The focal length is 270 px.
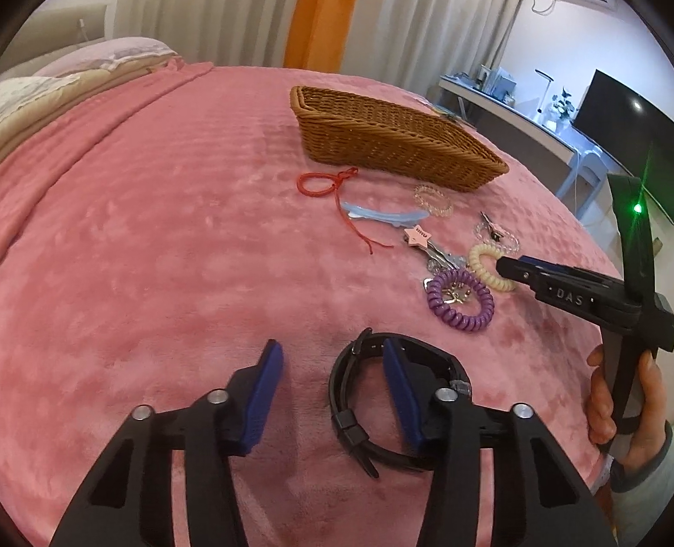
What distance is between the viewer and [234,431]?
6.2 centimetres

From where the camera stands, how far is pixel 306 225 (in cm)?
19.8

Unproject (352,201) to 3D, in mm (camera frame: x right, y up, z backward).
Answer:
(14, 65, -236)

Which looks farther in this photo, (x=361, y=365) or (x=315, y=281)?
(x=315, y=281)

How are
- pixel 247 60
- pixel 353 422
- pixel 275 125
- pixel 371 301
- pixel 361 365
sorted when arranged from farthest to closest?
pixel 247 60 > pixel 275 125 > pixel 371 301 > pixel 361 365 > pixel 353 422

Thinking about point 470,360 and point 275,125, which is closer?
point 470,360

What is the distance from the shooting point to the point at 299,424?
0.105m

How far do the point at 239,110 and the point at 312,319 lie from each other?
42.4 cm

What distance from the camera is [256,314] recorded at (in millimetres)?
138

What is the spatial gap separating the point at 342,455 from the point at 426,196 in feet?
0.854

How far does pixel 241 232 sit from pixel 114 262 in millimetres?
97

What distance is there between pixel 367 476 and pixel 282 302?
10.2 cm

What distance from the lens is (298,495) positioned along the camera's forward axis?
3.24 inches

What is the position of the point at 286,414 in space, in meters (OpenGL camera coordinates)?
(-0.023, -0.064, -0.107)

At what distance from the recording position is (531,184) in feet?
1.746

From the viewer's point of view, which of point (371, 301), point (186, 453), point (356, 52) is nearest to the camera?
point (186, 453)

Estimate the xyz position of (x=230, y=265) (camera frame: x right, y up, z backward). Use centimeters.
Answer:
(-6.6, 0.5, -15.6)

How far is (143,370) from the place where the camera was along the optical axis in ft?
0.327

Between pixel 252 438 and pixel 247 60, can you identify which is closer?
pixel 252 438

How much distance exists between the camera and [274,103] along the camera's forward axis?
0.446 metres

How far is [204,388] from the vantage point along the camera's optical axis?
10.5 cm

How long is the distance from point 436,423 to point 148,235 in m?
0.203

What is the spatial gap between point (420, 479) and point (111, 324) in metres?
0.180
